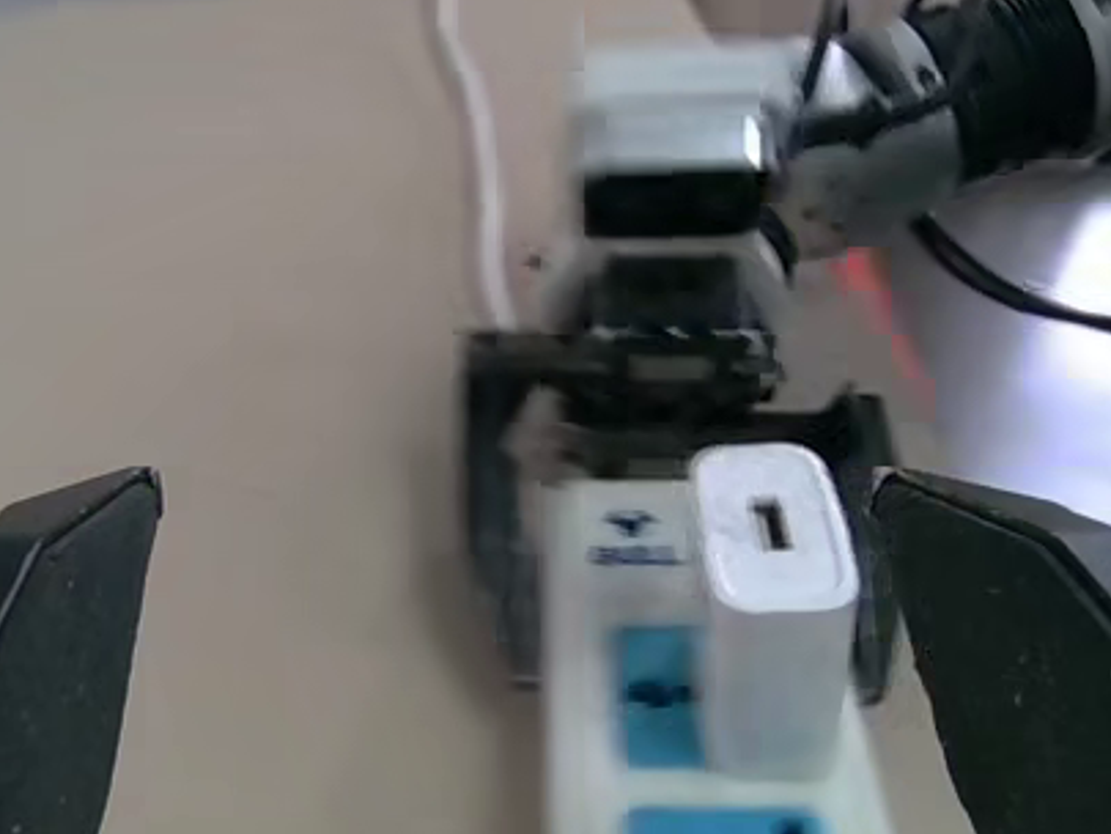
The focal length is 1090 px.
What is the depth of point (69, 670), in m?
0.08
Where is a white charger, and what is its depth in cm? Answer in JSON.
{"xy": [777, 572], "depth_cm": 18.1}
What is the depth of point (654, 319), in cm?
27.1
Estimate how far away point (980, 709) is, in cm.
8.5
